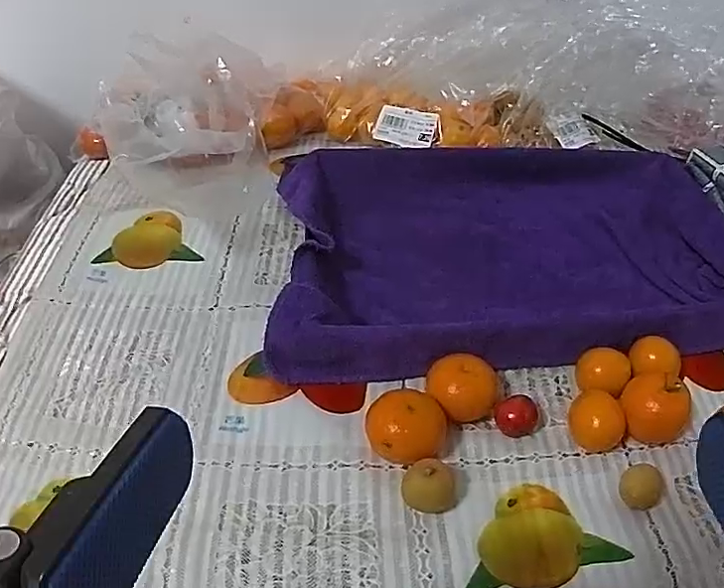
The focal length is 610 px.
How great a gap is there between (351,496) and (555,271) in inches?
8.95

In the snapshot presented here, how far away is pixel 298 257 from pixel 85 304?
0.534ft

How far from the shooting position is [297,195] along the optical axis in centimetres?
44.9

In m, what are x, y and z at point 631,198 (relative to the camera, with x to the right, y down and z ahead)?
(0.230, -0.080, 0.483)

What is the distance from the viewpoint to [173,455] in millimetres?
107

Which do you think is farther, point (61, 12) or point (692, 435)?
point (61, 12)

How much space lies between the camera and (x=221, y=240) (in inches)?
18.13

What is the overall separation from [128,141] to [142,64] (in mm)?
66

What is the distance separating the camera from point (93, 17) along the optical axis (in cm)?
58.4

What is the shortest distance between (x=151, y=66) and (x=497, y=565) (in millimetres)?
402

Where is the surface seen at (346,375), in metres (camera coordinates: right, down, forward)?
(-0.010, 0.048, 0.356)

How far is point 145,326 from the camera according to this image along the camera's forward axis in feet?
1.294

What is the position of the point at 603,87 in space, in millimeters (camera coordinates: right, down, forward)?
(245, -210, 565)

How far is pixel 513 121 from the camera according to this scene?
0.557 meters

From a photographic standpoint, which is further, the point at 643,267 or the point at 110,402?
the point at 643,267

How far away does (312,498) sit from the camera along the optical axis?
0.306m

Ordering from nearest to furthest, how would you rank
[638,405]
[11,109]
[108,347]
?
[638,405] < [108,347] < [11,109]

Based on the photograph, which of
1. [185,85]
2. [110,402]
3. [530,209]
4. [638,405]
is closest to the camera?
[638,405]

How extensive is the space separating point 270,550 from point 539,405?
17.5cm

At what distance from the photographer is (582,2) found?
55.1cm

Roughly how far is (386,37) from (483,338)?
376 millimetres

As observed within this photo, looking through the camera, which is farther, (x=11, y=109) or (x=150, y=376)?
(x=11, y=109)

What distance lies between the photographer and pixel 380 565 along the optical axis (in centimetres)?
27.2
